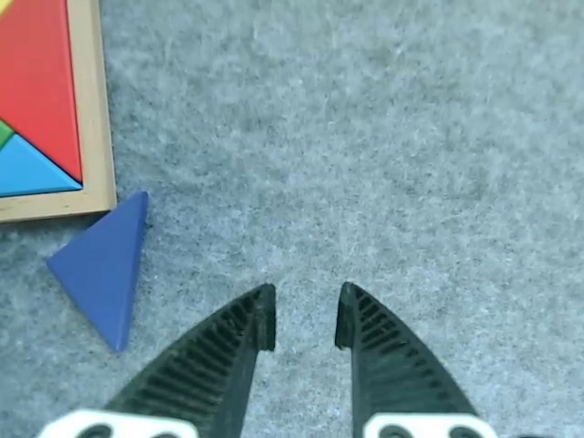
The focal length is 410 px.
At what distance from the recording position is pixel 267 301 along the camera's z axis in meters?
0.119

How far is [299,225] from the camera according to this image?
0.577 feet

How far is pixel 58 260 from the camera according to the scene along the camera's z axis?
162 mm

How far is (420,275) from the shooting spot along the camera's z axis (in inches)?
6.98

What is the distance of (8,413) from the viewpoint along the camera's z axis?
0.167 m

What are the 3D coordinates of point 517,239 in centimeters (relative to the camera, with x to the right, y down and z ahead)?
(9.3, 0.9, 17.9)

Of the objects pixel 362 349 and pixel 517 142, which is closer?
pixel 362 349

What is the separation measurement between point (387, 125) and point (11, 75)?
0.156m

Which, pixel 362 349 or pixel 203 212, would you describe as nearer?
pixel 362 349

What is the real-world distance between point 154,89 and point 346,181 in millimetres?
91

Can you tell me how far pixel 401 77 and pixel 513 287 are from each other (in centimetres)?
10.4

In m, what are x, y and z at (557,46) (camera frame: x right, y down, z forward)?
(0.115, -0.078, 0.185)

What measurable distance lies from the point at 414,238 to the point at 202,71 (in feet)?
0.382

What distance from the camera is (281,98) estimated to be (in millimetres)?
178

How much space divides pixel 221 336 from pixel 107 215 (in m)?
0.090

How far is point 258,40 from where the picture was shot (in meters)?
0.179

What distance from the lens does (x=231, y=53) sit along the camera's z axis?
0.179 metres

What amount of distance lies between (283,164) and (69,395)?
0.129 meters

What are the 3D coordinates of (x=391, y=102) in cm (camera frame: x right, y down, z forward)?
(3.9, -5.1, 18.0)

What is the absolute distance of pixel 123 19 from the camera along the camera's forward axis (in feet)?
0.583

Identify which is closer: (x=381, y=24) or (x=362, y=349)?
(x=362, y=349)
